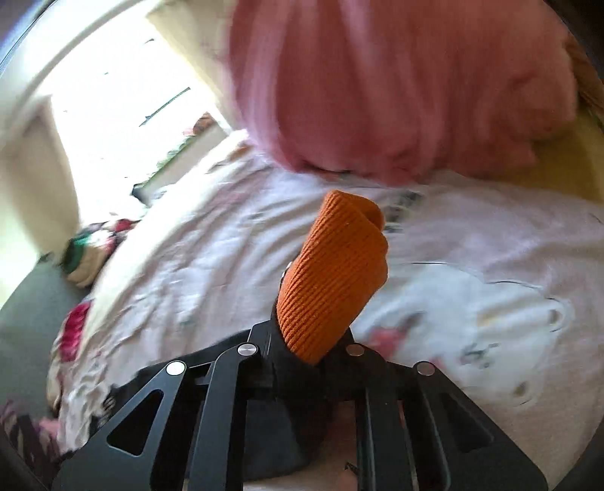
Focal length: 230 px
- which one is more distant point (433,112) or point (160,168)
- Point (160,168), I'd say.
- How far off is point (396,327) from whoever took this picture? Report lengths in inches. Roughly is fine.
- Its depth is about 5 in.
- What distance is point (101,229) from the camera at? Report lengths in inches. Roughly is fine.
- 59 in or so.
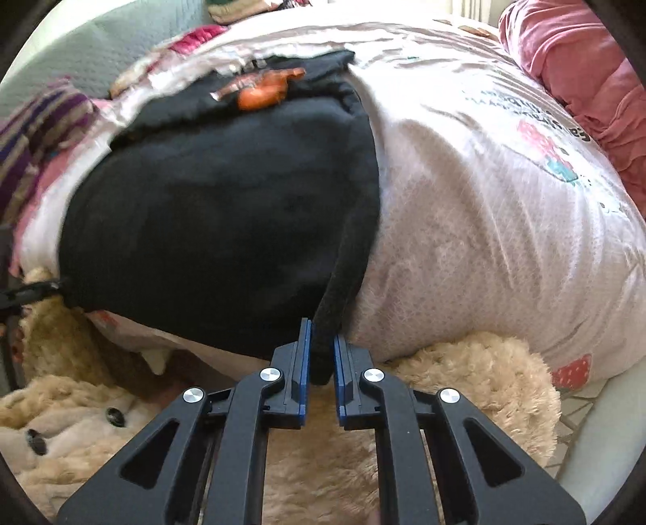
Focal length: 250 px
- which one is more distant point (428,358) or point (299,188)
- Point (299,188), I'd say.
- How far off is point (267,281) from whoever took this picture? Report lengths in inches. Roughly is fine.
- Its depth is about 5 in.
- What distance is point (147,214) from the camera at? Report lengths in inches. Roughly is fine.
- 7 in or so.
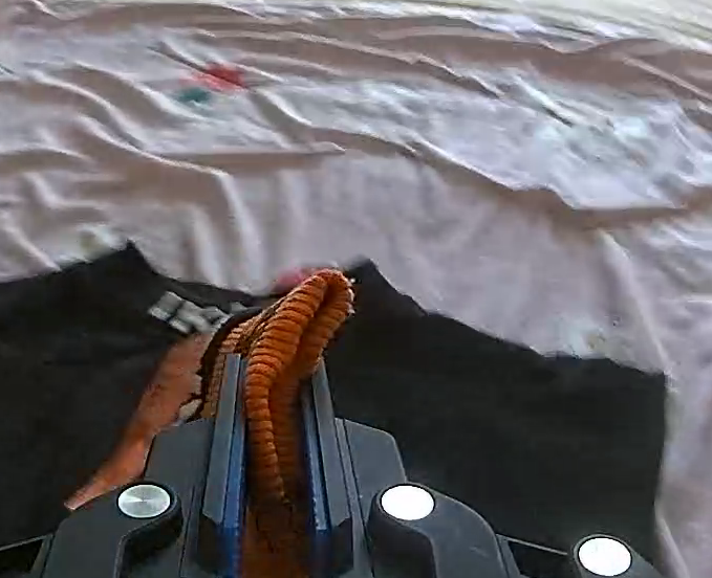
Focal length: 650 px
- which one is more distant point (685,439) or point (245,306)
- Point (245,306), I'd say.
- How far off is point (552,334) from whoever took this picture? Report lengths in inches. Roughly is fine.
- Its depth is about 12 in.
- What distance is point (9,503) from the camera at? Report lengths in inches. Roughly is fine.
- 8 in or so.
